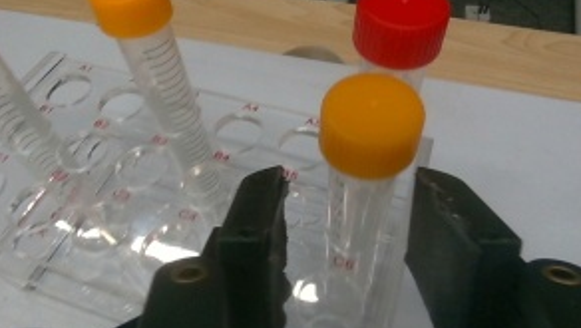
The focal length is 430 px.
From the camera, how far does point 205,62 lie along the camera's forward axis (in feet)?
0.94

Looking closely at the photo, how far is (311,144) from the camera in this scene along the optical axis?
147 millimetres

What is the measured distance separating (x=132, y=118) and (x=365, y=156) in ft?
0.34

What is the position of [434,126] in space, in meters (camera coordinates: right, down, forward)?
(0.082, -0.021, 0.244)

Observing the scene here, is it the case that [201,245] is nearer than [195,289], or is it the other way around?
[195,289]

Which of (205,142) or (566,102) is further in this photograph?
(566,102)

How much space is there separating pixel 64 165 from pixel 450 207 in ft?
0.41

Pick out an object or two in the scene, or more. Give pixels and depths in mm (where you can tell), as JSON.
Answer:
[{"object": "red-capped tube", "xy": [402, 24], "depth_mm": 91}, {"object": "clear rack", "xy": [4, 211]}, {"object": "orange-capped tube", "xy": [369, 156], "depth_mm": 86}]

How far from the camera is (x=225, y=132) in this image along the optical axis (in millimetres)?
153

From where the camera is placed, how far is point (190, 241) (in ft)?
0.42

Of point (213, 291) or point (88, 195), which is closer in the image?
point (213, 291)

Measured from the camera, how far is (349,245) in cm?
11.7

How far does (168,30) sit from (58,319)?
137mm

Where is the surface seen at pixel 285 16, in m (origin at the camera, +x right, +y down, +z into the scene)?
(-0.004, -0.116, 0.346)

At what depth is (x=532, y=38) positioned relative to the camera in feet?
1.03

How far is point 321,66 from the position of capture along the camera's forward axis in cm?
27.9

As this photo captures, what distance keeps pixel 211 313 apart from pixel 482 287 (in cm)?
4.5

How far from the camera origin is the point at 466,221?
76 millimetres
